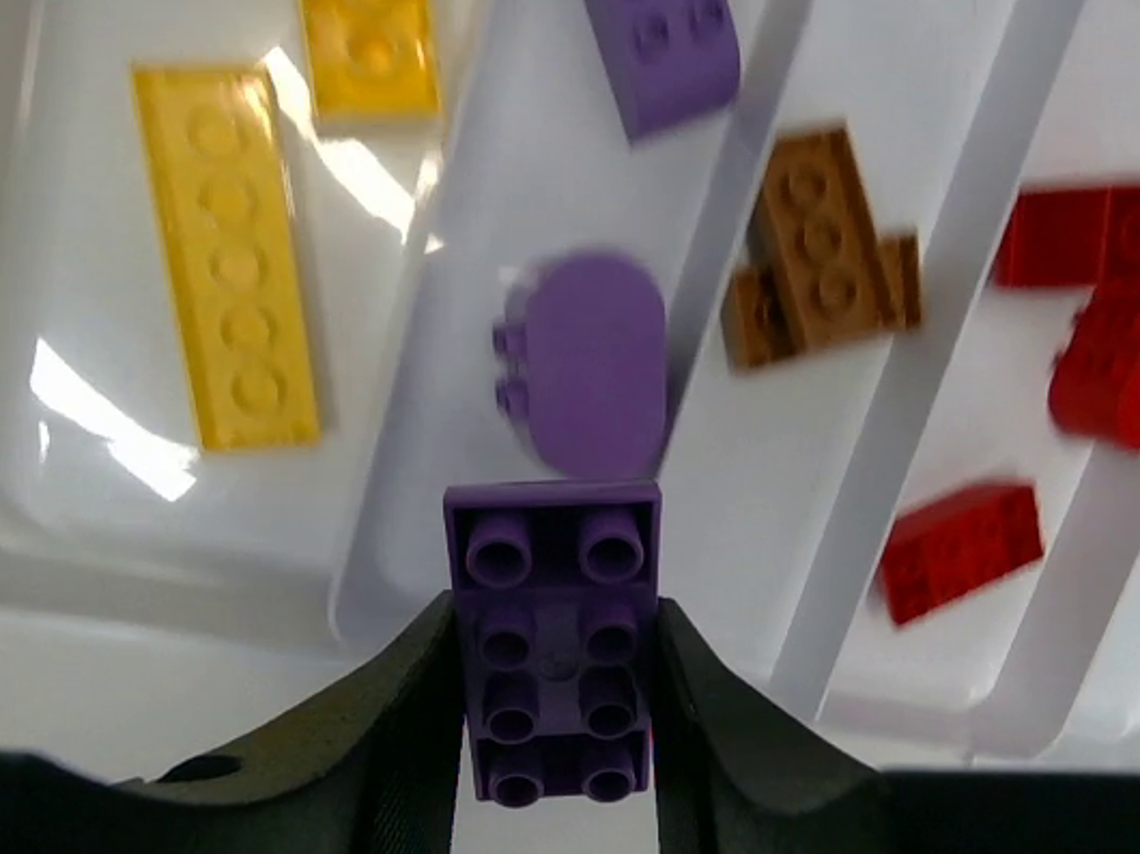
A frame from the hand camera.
- Width across the yellow brick at <207, 117>, please. Use cm. Roughly is fine.
= 3
- What's the grasp width for the red lego at <964, 541> in cm? Roughly is fine.
= 3
- Work out whether the yellow brick at <207, 117> or the purple lego at <551, 558> is the more distant one.
= yellow brick
- Length of the yellow brick at <207, 117> (longest side) in cm? Roughly is fine.
= 9
- Whats the length of the red lego at <964, 541>
Use cm. Roughly is fine.
= 6
